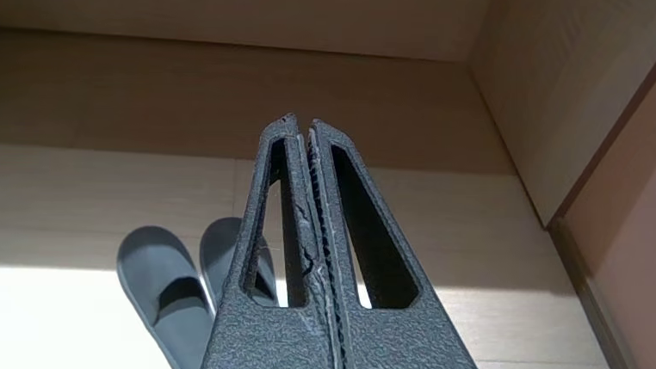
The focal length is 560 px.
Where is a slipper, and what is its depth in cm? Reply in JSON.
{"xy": [157, 273], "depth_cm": 78.6}
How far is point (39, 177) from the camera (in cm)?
98.6
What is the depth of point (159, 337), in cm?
78.0
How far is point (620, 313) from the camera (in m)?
0.813
